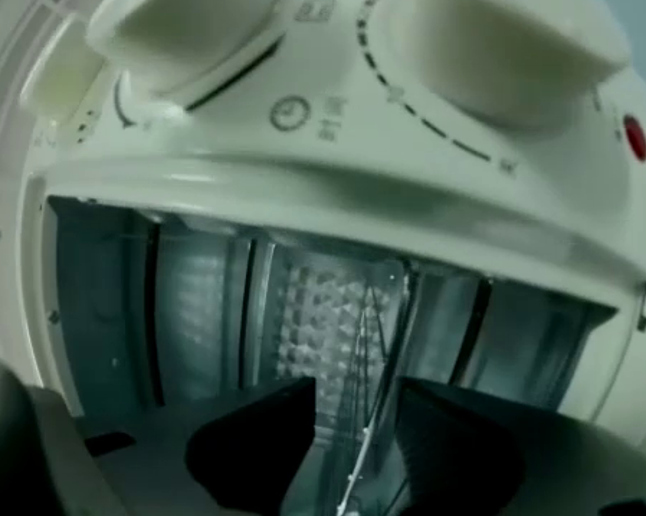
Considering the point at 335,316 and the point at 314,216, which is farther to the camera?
the point at 335,316

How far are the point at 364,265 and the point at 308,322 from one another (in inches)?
4.38

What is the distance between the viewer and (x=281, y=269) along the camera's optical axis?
0.296 metres

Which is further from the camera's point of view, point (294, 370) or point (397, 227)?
point (294, 370)

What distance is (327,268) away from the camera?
0.286 meters

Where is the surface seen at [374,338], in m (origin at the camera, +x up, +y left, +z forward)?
(-0.106, -0.066, 0.268)

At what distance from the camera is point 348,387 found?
28.4cm

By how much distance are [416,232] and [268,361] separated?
32.8 centimetres

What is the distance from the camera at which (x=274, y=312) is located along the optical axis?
301 mm

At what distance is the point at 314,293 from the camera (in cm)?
29.1

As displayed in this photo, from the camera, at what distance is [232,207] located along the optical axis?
3.9 cm

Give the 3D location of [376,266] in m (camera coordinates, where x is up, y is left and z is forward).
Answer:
(-0.011, -0.067, 0.269)

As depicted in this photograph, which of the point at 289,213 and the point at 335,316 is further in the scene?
the point at 335,316

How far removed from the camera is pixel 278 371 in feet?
1.000

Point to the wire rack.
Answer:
[369,329]

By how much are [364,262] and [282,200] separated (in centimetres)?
24.5

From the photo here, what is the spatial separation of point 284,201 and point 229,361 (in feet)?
0.969

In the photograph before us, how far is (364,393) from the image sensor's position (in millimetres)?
272
